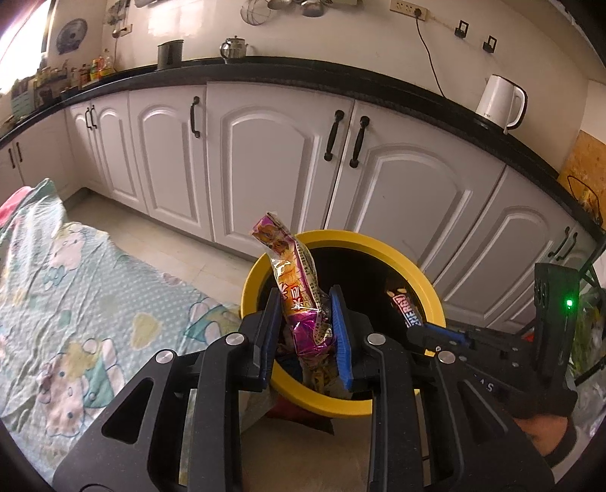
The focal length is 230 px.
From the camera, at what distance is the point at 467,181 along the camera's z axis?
44.5cm

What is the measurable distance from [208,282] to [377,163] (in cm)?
75.2

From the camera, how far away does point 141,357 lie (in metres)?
0.141

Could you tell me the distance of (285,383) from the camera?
0.193 meters

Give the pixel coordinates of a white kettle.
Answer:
(500, 100)

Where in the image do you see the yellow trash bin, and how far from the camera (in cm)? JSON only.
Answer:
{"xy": [261, 265], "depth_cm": 30.1}

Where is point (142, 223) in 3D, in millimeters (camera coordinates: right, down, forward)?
(-842, -91, 1015)

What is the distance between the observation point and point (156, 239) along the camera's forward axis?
3.175 ft

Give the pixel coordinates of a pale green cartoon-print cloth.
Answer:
[76,303]

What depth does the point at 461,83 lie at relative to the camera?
2.101 feet

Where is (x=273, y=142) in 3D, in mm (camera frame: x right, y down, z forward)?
(-74, -252, 554)

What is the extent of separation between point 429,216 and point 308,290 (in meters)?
0.543

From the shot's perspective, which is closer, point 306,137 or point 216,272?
point 306,137

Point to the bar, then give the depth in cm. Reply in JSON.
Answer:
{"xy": [403, 309], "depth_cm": 20.3}

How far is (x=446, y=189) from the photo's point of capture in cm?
48.1

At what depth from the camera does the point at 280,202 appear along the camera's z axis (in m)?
0.667

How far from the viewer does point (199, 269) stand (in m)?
0.910

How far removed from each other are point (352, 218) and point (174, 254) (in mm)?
783

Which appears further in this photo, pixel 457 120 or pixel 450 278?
pixel 450 278

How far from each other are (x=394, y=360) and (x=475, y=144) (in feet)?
1.776

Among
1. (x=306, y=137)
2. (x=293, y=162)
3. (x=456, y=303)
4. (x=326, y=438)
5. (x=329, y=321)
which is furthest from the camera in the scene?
(x=456, y=303)
